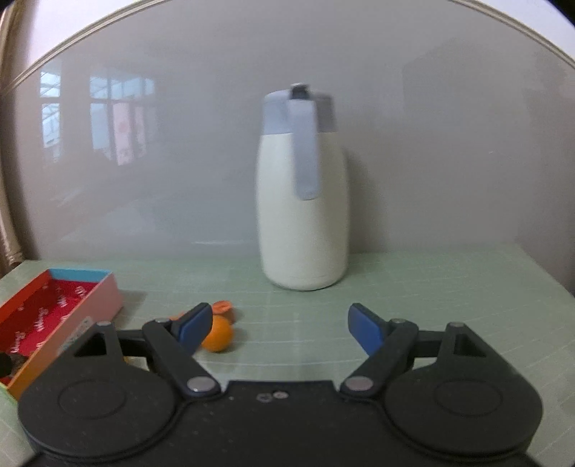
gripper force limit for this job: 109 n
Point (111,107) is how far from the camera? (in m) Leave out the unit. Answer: 0.400
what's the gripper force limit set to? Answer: 109 n
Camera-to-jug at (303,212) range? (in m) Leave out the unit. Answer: 0.320
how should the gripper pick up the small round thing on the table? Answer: close the jaws gently around its sides so it doesn't roll away or get squashed.
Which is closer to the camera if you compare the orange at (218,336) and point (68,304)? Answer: orange at (218,336)
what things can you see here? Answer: a white jug, small orange items, a red box, black gripper
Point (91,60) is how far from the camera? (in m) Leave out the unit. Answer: 0.356
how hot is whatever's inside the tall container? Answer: can't tell from a photo
